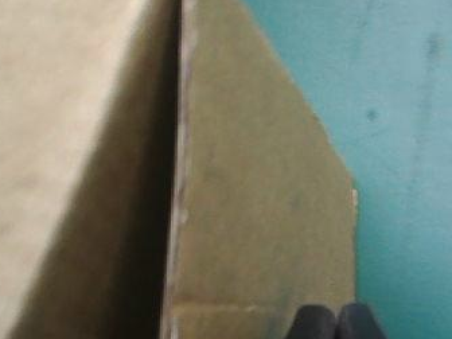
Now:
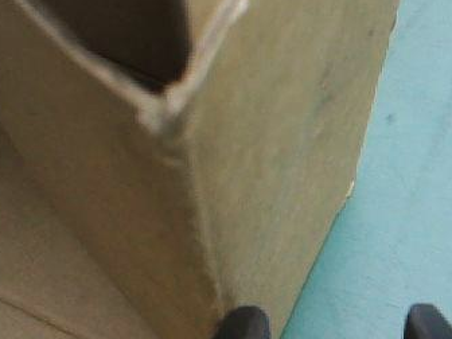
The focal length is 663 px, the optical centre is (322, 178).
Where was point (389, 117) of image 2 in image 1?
[370, 115]
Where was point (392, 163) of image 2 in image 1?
[382, 163]
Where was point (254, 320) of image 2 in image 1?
on the gripper
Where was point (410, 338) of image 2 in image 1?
on the gripper
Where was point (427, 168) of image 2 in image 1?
[417, 159]
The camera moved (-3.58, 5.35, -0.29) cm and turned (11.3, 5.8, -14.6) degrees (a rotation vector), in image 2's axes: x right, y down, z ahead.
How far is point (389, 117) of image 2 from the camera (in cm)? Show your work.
Match in image 1: (370, 115)
Lens distortion: small
With the camera's turn undone = (370, 115) rotated by (-11.3, -5.8, 14.6) degrees = (301, 250)
Parallax in y = 250 - 117 = 133 px
Pixels from centre = 250 - 178 = 72 px
Depth = (focal length · move down - pixels from centre · move ahead) / parallax = (663 · 5.35 - 72 · (-0.29)) / 133 = (3547.05 - (-20.88)) / 133 = 3567.93 / 133 = 26.8 cm
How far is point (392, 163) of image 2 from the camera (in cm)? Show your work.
Match in image 1: (382, 163)
Lens distortion: small
With the camera's turn undone = (382, 163) rotated by (-11.3, -5.8, 14.6) degrees = (301, 301)
Parallax in y = 301 - 163 = 138 px
Pixels from centre = 301 - 178 = 123 px
Depth = (focal length · move down - pixels from centre · move ahead) / parallax = (663 · 5.35 - 123 · (-0.29)) / 138 = (3547.05 - (-35.67)) / 138 = 3582.72 / 138 = 26.0 cm
